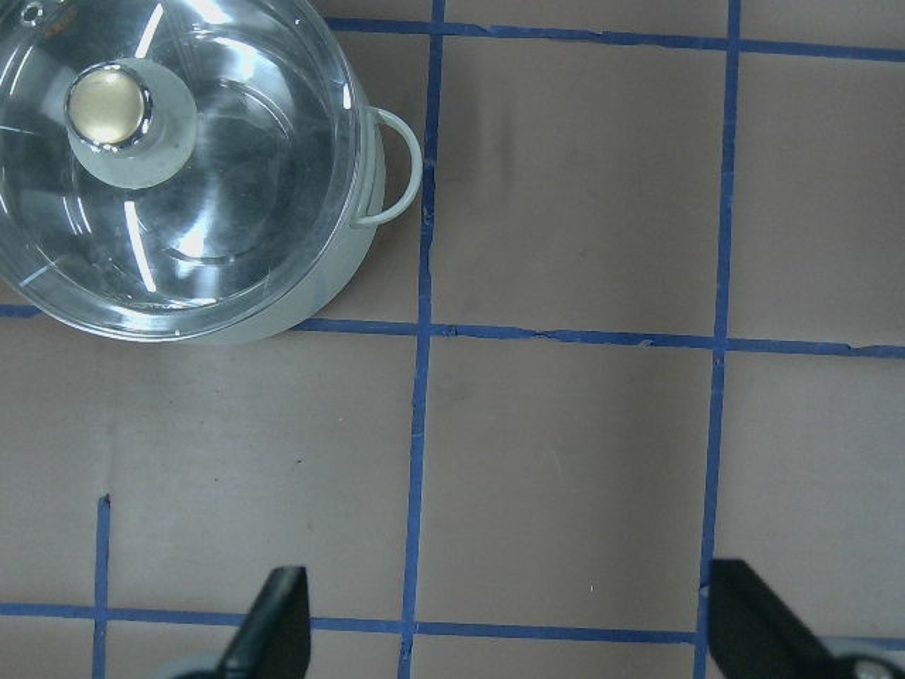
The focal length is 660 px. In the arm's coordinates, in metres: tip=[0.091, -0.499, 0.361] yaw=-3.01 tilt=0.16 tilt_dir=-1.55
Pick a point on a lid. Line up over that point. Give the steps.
Lid: pixel (180, 135)
Going straight down, the gripper lands at: (465, 434)
Offset right in the picture ≈ -0.150 m
Offset up in the picture ≈ 0.178 m
Picture right, in the arm's axes = (cos(yaw), sin(yaw)) = (cos(-3.01), sin(-3.01)) = (-0.991, -0.131)
Picture up, in the arm's axes = (-sin(yaw), cos(yaw)) = (0.131, -0.991)
Move = offset right × picture right + offset up × picture up = -0.150 × (-0.991, -0.131) + 0.178 × (0.131, -0.991) = (0.172, -0.157) m
Goal = tip + move = (0.091, -0.499) + (0.172, -0.157) = (0.263, -0.656) m
Distance to move = √(0.172² + (-0.157)²) = 0.233 m
Lined up before the move (within 0.02 m)? 0.233 ≥ 0.02, so no
